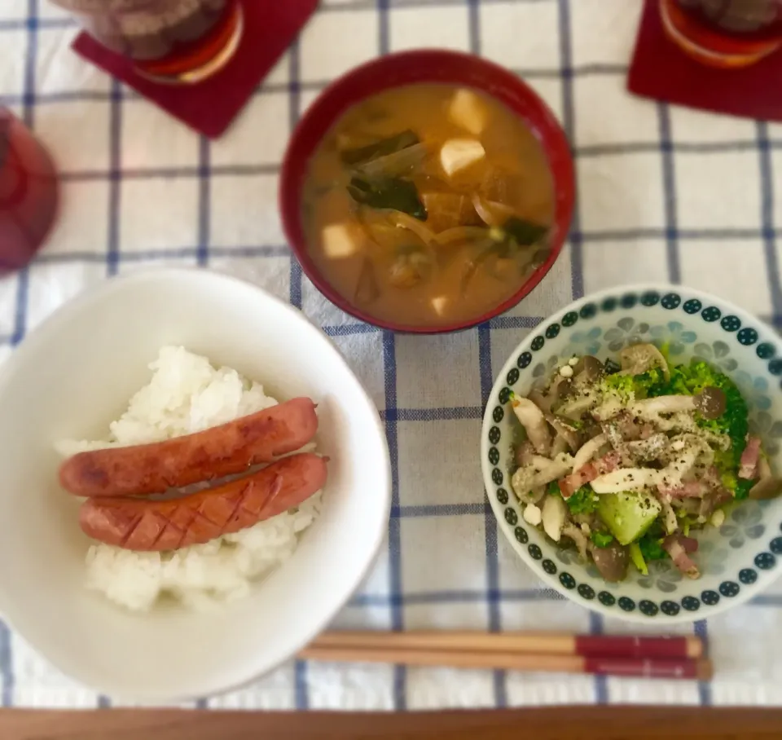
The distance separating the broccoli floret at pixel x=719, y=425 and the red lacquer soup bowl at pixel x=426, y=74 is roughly 19 centimetres.
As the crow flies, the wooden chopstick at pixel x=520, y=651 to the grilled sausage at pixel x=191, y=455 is 16 centimetres.
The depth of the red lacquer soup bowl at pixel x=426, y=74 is 49 centimetres.
